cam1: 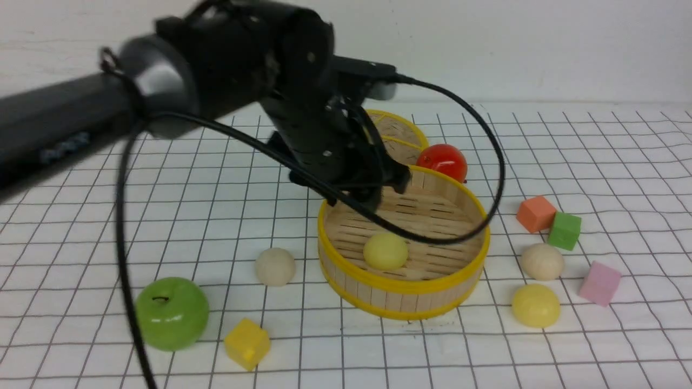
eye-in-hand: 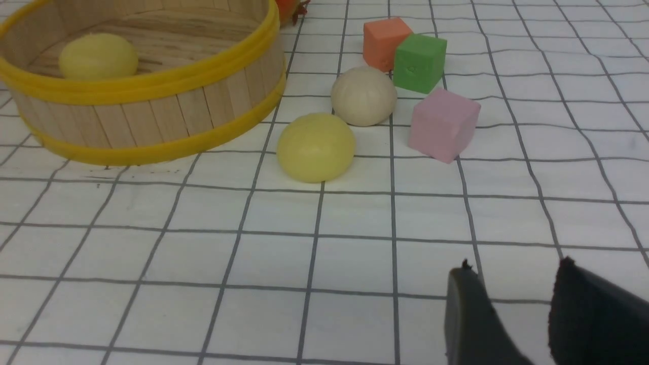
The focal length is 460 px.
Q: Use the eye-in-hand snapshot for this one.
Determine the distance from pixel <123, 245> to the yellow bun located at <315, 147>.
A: 14.6 centimeters
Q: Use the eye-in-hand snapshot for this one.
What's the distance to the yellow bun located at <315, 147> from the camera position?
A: 31.9 centimeters
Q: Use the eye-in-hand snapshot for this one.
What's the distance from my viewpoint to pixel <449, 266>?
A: 28.2 centimeters
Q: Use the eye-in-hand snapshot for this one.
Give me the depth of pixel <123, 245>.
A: 31.1 centimeters
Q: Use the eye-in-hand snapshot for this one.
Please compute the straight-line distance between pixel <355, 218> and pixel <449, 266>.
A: 7.1 centimeters
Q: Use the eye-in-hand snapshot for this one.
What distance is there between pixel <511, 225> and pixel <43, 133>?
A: 35.7 centimeters
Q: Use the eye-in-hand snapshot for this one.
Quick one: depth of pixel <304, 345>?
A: 25.1 centimeters
